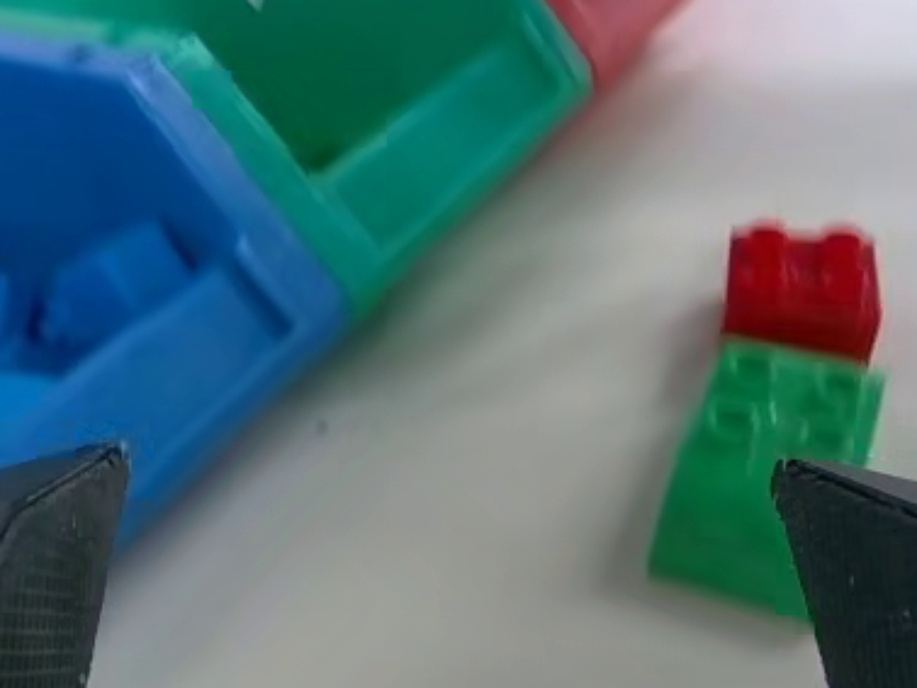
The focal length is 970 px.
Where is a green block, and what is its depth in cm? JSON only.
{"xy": [779, 402], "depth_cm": 18.5}
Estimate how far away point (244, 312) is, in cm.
18.9
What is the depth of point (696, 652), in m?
0.168
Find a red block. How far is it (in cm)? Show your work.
Position in the image: (801, 288)
Opposite edges: (729, 282), (879, 296)
Size in pixels = √((879 − 729)² + (296 − 282)²) = 151 px
Physical size ≈ 3.2 cm
Depth = focal length × physical size ÷ size in pixels = 970 × 3.2 ÷ 151 = 20.6 cm
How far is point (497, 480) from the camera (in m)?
0.206
